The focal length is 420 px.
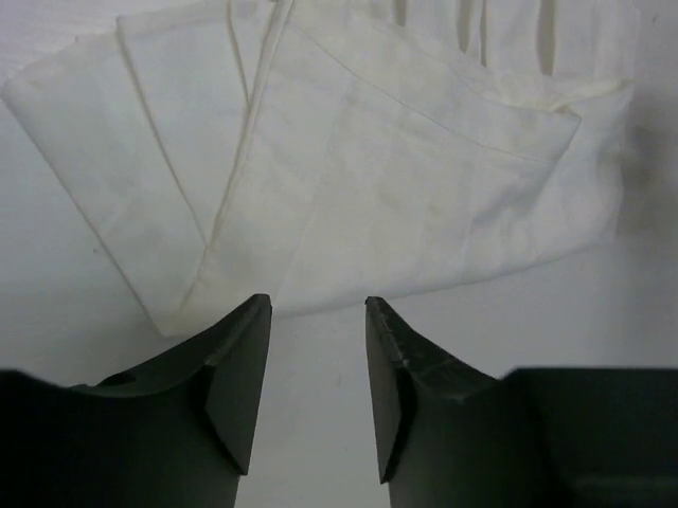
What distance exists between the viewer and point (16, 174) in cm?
19.2

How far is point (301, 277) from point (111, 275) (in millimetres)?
107

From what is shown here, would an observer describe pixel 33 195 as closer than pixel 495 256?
Yes

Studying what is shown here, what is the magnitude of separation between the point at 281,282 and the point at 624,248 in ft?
1.180

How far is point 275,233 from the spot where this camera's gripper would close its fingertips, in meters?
0.110

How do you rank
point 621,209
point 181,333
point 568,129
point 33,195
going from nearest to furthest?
point 33,195 < point 181,333 < point 568,129 < point 621,209

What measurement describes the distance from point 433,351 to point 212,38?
209mm

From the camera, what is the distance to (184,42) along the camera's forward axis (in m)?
0.216

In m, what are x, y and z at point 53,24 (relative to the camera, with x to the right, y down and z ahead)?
(-0.129, -0.108, 0.191)

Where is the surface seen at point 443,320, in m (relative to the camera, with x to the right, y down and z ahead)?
(0.086, 0.048, 0.319)

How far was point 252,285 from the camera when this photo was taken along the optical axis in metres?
0.249

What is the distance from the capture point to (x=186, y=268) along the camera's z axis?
23.1cm

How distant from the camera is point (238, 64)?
0.229m

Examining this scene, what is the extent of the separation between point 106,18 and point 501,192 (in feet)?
0.924

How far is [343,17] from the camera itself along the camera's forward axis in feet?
0.829

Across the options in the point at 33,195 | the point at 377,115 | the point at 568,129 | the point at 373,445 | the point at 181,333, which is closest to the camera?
the point at 33,195

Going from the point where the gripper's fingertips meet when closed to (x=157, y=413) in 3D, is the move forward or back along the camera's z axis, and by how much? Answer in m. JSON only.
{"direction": "back", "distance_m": 0.092}

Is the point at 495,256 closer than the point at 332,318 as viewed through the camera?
No

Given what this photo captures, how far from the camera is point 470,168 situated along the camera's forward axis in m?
0.310

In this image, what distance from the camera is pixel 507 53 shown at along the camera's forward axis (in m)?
0.310

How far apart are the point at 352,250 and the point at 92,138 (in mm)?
159

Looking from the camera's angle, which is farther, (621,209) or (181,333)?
(621,209)

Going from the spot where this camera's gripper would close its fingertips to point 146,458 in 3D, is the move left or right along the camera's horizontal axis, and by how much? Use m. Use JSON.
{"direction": "left", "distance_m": 0.021}

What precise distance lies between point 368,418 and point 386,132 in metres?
0.201

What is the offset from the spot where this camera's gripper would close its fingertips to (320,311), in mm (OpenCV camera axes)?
(-2, 18, 122)

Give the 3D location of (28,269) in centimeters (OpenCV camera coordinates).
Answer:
(-14.7, 0.5, 19.9)

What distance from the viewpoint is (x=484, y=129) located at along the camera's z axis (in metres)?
0.310
